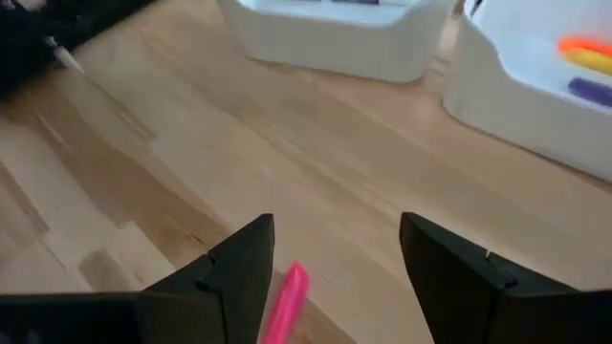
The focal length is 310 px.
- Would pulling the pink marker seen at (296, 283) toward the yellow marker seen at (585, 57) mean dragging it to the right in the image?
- Yes
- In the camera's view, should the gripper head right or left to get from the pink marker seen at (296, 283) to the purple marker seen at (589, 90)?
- Right
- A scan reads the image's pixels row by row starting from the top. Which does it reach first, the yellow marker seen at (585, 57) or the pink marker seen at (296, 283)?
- The yellow marker
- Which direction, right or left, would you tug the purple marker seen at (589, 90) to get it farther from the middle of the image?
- Right
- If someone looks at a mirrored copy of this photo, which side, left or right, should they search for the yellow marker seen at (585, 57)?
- Left
